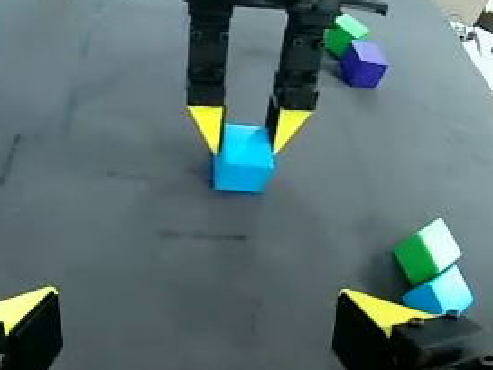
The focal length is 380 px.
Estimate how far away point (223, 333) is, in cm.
18.9
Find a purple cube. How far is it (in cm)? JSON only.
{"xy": [362, 65], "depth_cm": 29.8}
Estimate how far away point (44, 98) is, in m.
0.26
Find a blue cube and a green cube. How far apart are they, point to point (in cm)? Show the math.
Blue cube: pixel (244, 161), depth ≈ 21.9 cm
Green cube: pixel (425, 255), depth ≈ 20.3 cm
Difference in the image plane ≈ 13.0 cm
Depth difference = 21.9 - 20.3 = 1.6 cm
Total distance = √(difference in the image plane² + depth difference²) = √(13.0² + 1.6²) = 13.1 cm
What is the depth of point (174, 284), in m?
0.20
